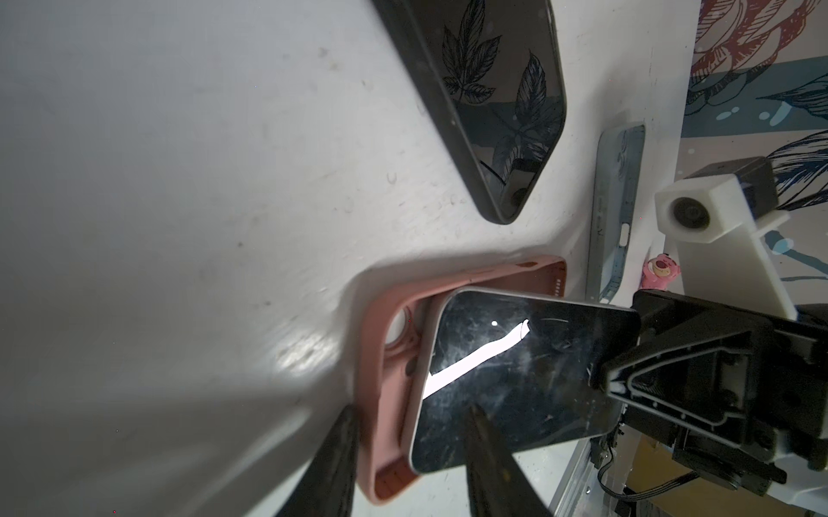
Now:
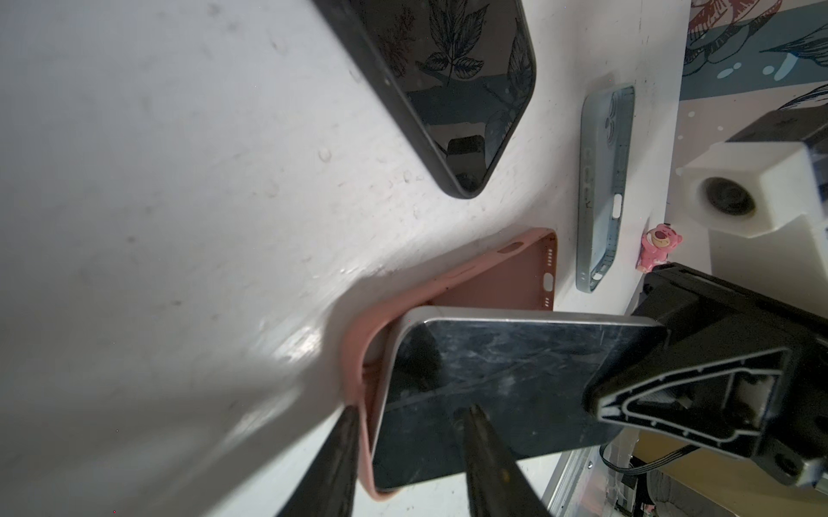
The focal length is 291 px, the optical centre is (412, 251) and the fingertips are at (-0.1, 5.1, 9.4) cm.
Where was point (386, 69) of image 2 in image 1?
[454, 111]
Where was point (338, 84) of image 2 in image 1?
[407, 117]
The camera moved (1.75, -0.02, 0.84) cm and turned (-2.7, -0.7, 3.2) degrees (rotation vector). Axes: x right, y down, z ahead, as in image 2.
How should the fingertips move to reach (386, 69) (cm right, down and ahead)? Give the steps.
Same point in image 1: (454, 111)
Lens distortion: small
Corrected for the turn = (454, 111) rotated by (2.7, 0.7, -3.2) degrees = (450, 91)
Parallax in x = 450 - 386 = 64 px
Pixels from centre = 450 - 412 = 38 px
Depth = (focal length * move right - pixels from centre * move ahead) / parallax = (291 * 1.75 - 38 * 0.84) / 64 = (509.25 - 31.92) / 64 = 477.33 / 64 = 7.5 cm
Right of the camera ≈ -0.7 cm
Down from the camera ≈ -4.4 cm
Offset = (right, down, depth) - fingertips = (-0.7, -4.4, 7.5) - (-0.1, 5.1, 9.4) = (-0.6, -9.5, -1.9) cm
Between the fingers? no
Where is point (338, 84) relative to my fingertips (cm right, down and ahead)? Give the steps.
Same point in image 1: (407, 117)
Lens distortion: small
Corrected for the turn = (407, 117) rotated by (2.7, 0.7, -3.2) degrees = (402, 100)
Parallax in x = 402 - 338 = 64 px
Pixels from centre = 402 - 412 = -10 px
Depth = (focal length * move right - pixels from centre * move ahead) / parallax = (291 * 1.75 - (-10) * 0.84) / 64 = (509.25 - (-8.4)) / 64 = 517.65 / 64 = 8.1 cm
Right of the camera ≈ -2.0 cm
Down from the camera ≈ -4.3 cm
Offset = (right, down, depth) - fingertips = (-2.0, -4.3, 8.1) - (-0.1, 5.1, 9.4) = (-1.9, -9.4, -1.3) cm
Between the fingers? no
